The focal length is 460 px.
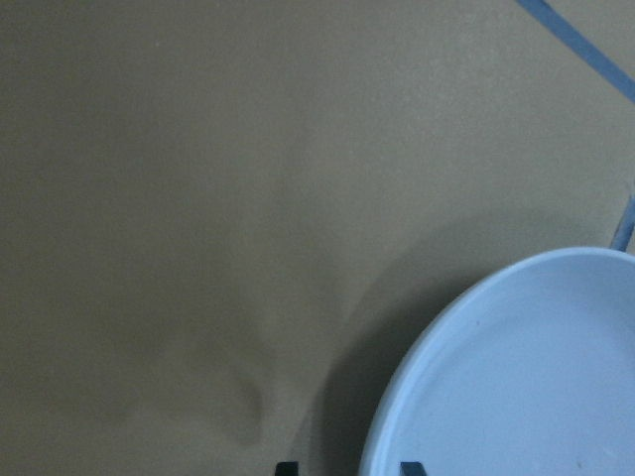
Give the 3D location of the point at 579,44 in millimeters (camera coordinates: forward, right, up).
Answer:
(214, 122, 92)

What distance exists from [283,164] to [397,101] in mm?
54

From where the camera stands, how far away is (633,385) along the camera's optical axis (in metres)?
0.218

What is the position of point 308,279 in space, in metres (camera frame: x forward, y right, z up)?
(0.174, -0.004, -0.015)

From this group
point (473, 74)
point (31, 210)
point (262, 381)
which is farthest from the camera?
point (473, 74)

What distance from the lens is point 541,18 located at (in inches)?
8.15

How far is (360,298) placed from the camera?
18.0 centimetres

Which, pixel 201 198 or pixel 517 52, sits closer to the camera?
pixel 201 198

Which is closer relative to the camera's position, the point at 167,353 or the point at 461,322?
the point at 167,353

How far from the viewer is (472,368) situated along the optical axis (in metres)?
0.190

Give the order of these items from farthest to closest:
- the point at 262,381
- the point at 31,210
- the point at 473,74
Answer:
1. the point at 473,74
2. the point at 262,381
3. the point at 31,210

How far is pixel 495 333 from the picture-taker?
19.3cm

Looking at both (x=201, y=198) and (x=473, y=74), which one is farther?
(x=473, y=74)

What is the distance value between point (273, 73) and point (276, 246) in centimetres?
6.4

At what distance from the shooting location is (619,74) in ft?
0.727

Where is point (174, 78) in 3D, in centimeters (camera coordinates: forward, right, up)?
(15.9, -5.0, 5.6)

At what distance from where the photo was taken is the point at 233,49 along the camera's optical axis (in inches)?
6.50

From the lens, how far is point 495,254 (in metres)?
0.199

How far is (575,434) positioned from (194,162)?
0.665 ft

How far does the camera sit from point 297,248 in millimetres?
173

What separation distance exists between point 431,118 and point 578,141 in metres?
0.078

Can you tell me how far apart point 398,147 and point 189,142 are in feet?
0.266

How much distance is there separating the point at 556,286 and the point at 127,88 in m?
0.185
